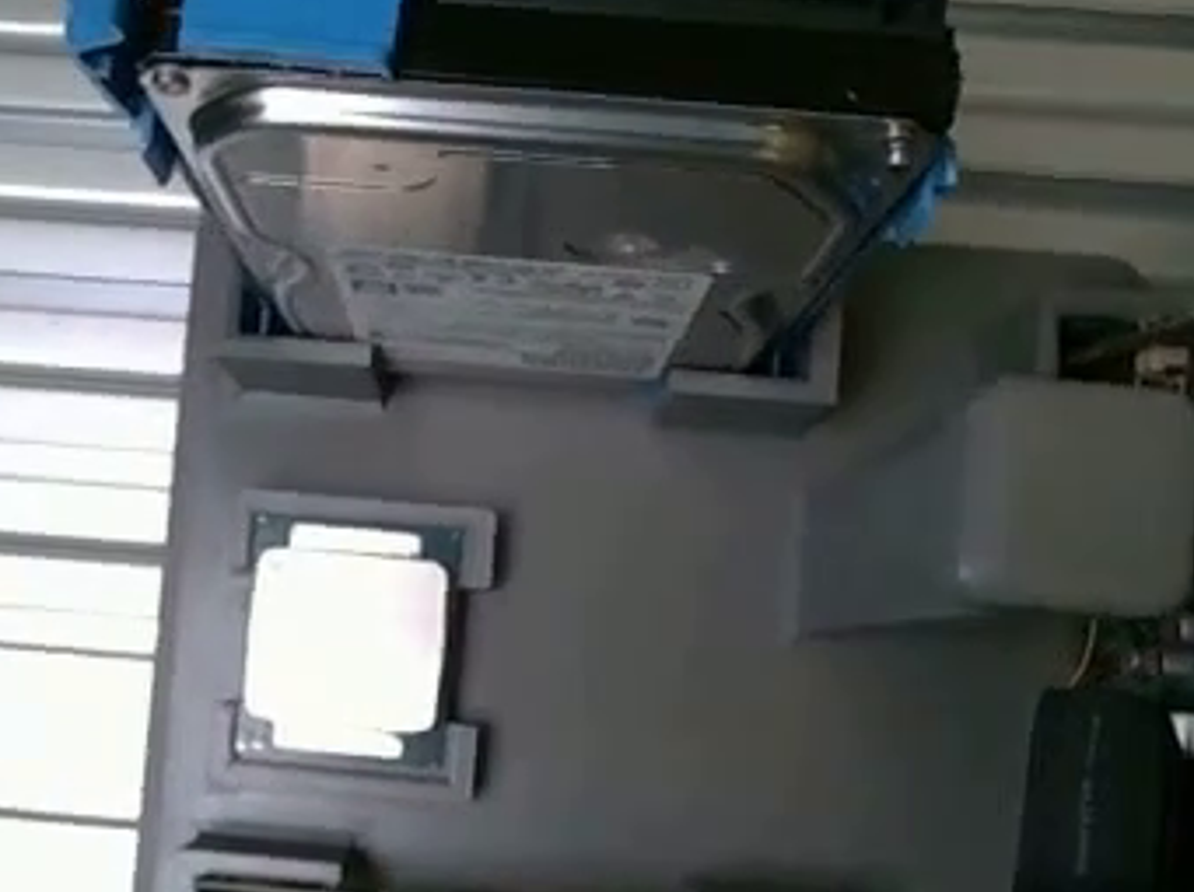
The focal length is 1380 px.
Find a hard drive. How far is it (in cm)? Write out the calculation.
Location: (526, 162)
Edge pixels: (126, 110), (933, 200)
Apparent span = √((933 - 126)² + (200 - 110)²) = 812 px
Physical span ≈ 11.0 cm
Distance = focal length × physical span / apparent span = 1380 × 11.0 / 812 = 18.7 cm
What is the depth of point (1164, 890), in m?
0.232
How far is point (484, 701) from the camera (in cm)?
31.2
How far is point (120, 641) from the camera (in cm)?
32.4
